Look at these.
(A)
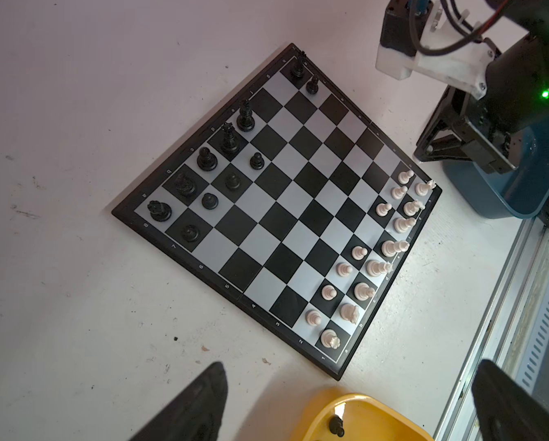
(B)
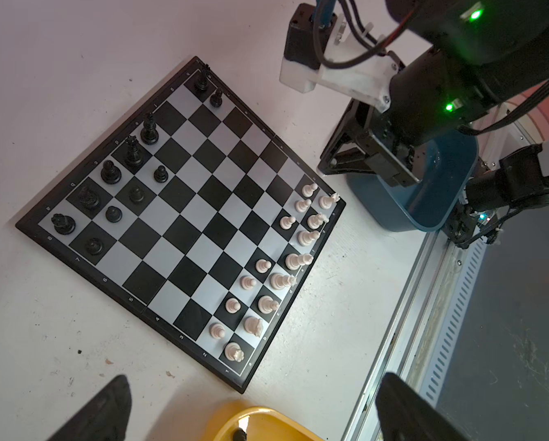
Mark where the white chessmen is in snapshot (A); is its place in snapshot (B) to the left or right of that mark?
left
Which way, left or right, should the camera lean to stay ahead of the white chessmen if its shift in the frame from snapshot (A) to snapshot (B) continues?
left
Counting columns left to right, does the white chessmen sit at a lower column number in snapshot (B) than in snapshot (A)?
yes
